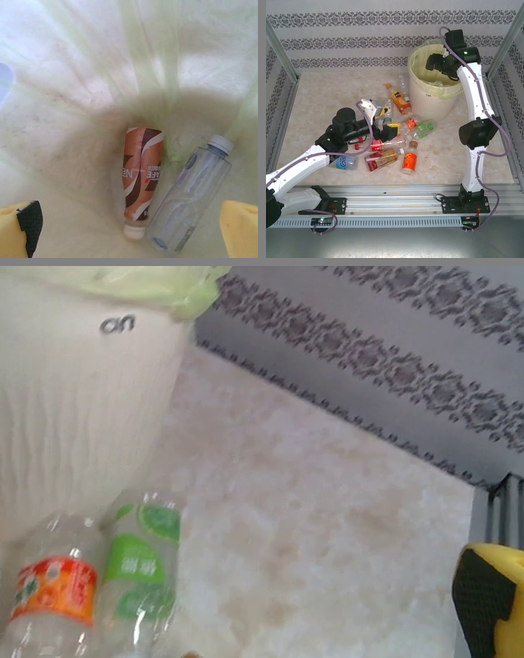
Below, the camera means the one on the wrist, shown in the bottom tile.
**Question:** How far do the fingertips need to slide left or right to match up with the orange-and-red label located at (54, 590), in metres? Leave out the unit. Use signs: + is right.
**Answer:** -0.118

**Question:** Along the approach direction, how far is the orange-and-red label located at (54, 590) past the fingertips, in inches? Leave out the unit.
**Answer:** 6.2

